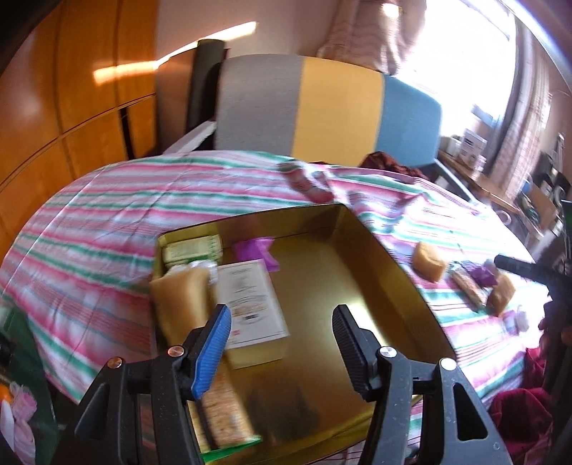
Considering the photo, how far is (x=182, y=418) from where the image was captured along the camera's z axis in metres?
0.042

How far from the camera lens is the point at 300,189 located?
1.434 feet

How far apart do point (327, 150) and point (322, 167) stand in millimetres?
405

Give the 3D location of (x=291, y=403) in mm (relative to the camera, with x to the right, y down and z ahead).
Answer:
(10, 149, 176)

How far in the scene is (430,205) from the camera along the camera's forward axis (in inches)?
19.38

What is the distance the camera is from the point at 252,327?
0.579ft

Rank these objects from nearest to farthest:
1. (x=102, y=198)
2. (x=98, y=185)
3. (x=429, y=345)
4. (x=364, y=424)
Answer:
(x=364, y=424), (x=429, y=345), (x=102, y=198), (x=98, y=185)

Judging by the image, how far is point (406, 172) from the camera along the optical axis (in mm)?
658

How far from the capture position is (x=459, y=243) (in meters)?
0.396

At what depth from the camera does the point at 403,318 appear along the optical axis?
0.796 feet

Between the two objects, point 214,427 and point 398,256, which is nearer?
point 214,427

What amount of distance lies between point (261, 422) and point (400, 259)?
0.301 m

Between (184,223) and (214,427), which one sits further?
(184,223)

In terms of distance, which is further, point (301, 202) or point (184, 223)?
point (301, 202)

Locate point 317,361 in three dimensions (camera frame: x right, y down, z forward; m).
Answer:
(0.039, 0.117, 0.210)

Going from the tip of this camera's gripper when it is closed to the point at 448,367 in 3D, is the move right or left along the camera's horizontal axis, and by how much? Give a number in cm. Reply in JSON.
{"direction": "right", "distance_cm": 6.1}

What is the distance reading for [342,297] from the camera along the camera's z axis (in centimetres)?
26.9

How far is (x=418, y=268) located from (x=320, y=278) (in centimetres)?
16.9

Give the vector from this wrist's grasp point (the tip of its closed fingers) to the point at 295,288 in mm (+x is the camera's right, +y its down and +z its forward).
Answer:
(18, 13, 143)

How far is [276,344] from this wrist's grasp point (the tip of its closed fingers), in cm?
6.6

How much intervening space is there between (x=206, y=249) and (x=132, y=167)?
44.8 centimetres

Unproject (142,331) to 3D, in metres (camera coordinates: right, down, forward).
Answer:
(-0.164, 0.096, 0.210)

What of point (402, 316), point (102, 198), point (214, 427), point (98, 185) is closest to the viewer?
point (214, 427)

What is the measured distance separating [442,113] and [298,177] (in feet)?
3.316

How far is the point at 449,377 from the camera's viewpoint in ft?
0.162

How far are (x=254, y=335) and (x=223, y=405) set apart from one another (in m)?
0.071

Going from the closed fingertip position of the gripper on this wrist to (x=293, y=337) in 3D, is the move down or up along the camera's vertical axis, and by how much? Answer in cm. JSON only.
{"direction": "down", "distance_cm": 6.1}
